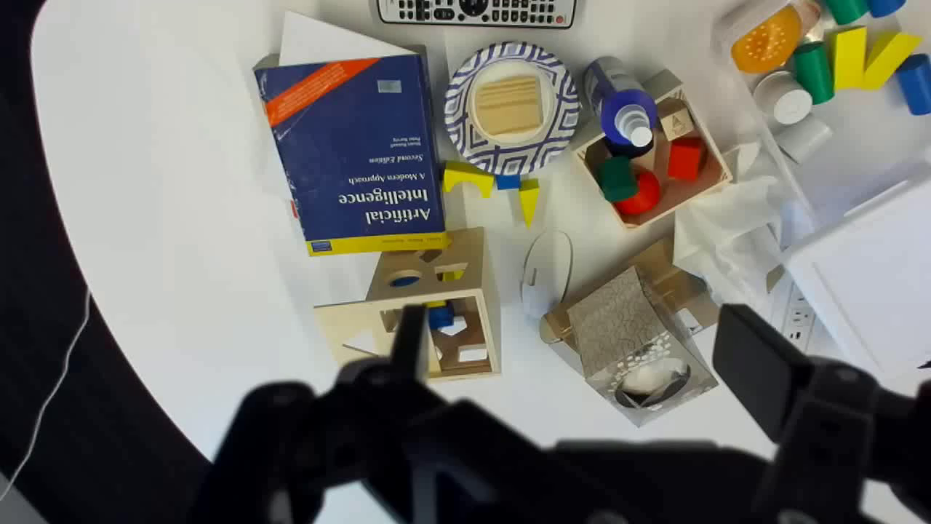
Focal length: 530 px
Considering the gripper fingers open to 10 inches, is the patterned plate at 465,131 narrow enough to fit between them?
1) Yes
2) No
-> 1) Yes
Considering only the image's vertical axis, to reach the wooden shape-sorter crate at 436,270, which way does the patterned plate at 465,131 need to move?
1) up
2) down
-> 2) down
